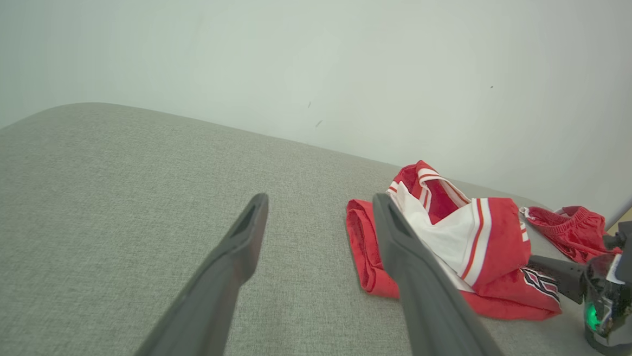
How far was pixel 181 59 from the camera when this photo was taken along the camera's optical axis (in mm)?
495

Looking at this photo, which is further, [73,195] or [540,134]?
[540,134]

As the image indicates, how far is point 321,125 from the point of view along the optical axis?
589 mm

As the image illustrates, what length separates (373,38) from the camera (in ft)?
1.710

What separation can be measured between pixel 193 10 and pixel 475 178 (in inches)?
29.23

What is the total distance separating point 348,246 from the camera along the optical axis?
265mm

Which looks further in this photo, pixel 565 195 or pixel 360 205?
pixel 565 195

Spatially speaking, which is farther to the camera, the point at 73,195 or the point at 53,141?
the point at 53,141

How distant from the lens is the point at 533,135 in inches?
26.09

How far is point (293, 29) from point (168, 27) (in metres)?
0.218

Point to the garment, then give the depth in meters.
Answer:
(481, 247), 0.239 meters

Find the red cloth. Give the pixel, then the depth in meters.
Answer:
(566, 230), 0.400 meters

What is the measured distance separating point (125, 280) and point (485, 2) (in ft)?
2.305

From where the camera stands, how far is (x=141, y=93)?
50.9cm

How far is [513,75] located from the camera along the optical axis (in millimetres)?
586

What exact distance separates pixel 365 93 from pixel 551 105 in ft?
1.556

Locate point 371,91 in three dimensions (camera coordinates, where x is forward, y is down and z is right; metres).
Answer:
(0.569, -0.182, 0.117)

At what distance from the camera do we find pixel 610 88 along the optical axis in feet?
2.045

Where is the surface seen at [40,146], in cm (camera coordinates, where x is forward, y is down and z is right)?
(26.9, -3.3, -28.9)
